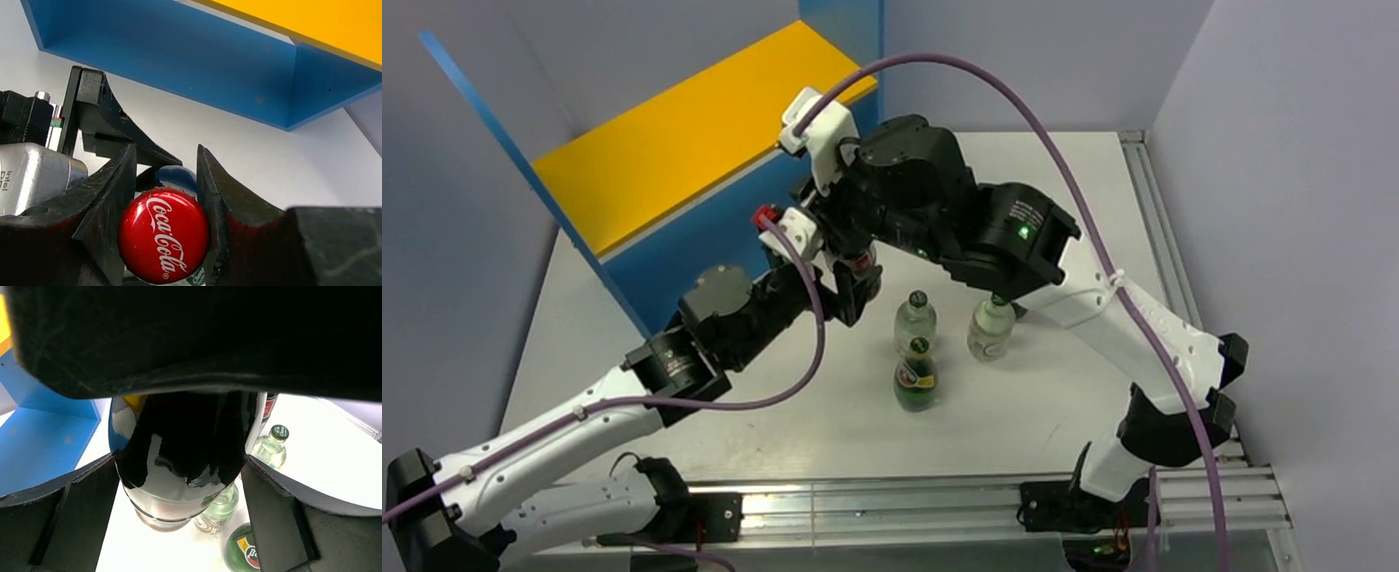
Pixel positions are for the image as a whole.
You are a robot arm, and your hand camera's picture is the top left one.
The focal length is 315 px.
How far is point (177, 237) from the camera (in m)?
0.089
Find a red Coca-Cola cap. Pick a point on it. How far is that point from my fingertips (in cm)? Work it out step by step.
Where the fingertips would meet: pixel (166, 153), depth ≈ 14.9 cm
Red Coca-Cola cap: pixel (163, 237), depth ≈ 8.9 cm
Forward = object depth − fingertip depth = 8.9 − 14.9 = -6.0 cm
Right of the fingertips ≈ 0.1 cm
Down from the fingertips ≈ 1.7 cm
Total distance = √(forward² + right² + down²) = √((-6.0)² + 0.1² + 1.7²) = 6.2 cm
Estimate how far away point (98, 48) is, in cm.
59.1
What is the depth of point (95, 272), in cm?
7.6
